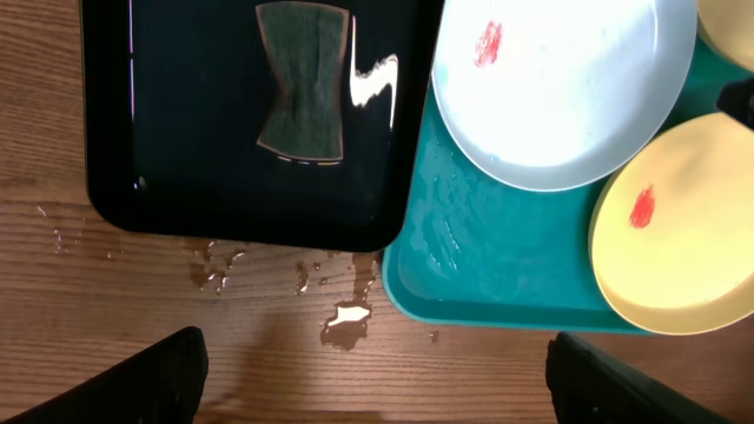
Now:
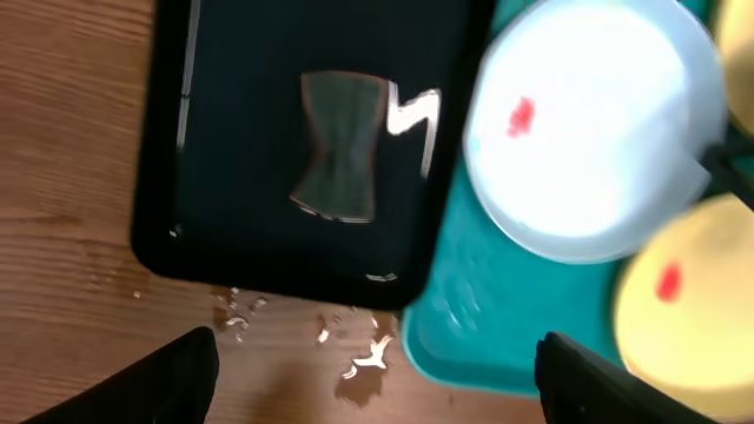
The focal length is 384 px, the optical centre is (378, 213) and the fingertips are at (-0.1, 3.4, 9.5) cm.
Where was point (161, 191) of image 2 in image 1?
[117, 143]
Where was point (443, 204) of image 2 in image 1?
[416, 141]
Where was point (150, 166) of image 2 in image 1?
[99, 115]
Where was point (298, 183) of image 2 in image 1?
[263, 127]
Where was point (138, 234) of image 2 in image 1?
[96, 191]
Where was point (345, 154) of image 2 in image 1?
[309, 92]
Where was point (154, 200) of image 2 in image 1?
[111, 153]
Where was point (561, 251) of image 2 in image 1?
[534, 183]
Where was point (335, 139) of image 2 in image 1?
[296, 75]
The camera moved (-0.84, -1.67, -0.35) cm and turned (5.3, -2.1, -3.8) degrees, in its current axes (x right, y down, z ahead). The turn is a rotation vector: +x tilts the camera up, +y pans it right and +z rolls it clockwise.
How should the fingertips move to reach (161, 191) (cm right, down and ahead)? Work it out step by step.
Same point in image 1: (117, 143)
Lens distortion: small
Corrected for the turn = (117, 143) rotated by (-5.3, 2.1, 3.8) degrees = (144, 164)
Parallax in y = 164 − 191 = -27 px
Pixels from centre = 164 − 213 = -49 px
Depth = (focal length × move down − pixels from centre × move ahead) ÷ parallax = (384 × (-1.67) − (-49) × (-0.35)) ÷ (-27) = (-641.28 − 17.15) ÷ (-27) = -658.43 ÷ (-27) = 24.4 cm
Right of the camera = (x − centre x) × depth ÷ focal length = (161 − 378) × 24.4 ÷ 384 = -13.8 cm
Down from the camera = (y − centre y) × depth ÷ focal length = (191 − 213) × 24.4 ÷ 384 = -1.4 cm
Offset = (right, down, depth) − fingertips = (-13.8, -1.4, 24.4) − (-0.1, 3.4, 9.5) = (-13.7, -4.8, 14.9) cm
Between the fingers? no
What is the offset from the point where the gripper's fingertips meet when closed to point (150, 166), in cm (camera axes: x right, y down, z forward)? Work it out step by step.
Same point in image 1: (99, 115)
Lens distortion: small
Corrected for the turn = (99, 115) rotated by (-5.3, 2.1, 3.8) degrees = (131, 137)
Parallax in y = 137 − 166 = -29 px
Pixels from centre = 137 − 213 = -76 px
Depth = (focal length × move down − pixels from centre × move ahead) ÷ parallax = (384 × (-1.67) − (-76) × (-0.35)) ÷ (-29) = (-641.28 − 26.6) ÷ (-29) = -667.88 ÷ (-29) = 23.0 cm
Right of the camera = (x − centre x) × depth ÷ focal length = (150 − 378) × 23.0 ÷ 384 = -13.7 cm
Down from the camera = (y − centre y) × depth ÷ focal length = (166 − 213) × 23.0 ÷ 384 = -2.8 cm
Offset = (right, down, depth) − fingertips = (-13.7, -2.8, 23.0) − (-0.1, 3.4, 9.5) = (-13.6, -6.2, 13.5) cm
Between the fingers? no
